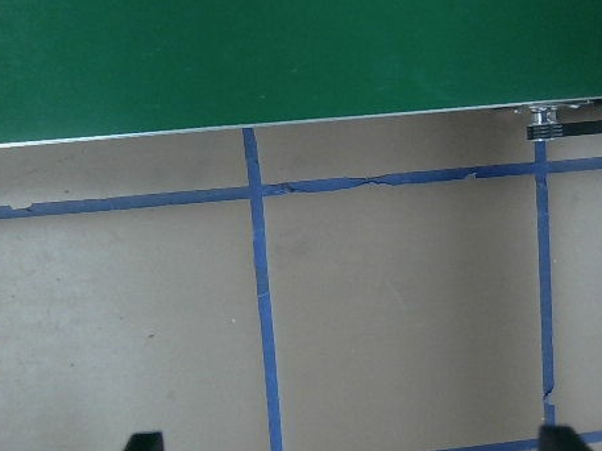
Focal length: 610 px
> Let me know the depth of the spot at pixel (x=492, y=185).
503mm
> what depth is the spot at pixel (x=344, y=187) at
497mm
> Report the depth value at the spot at pixel (x=127, y=202).
488mm
> how far apart the spot at pixel (x=232, y=418) and the spot at pixel (x=229, y=442)
21mm
> Tell me if the spot at pixel (x=169, y=385) is nearer to the camera than 400mm.
nope
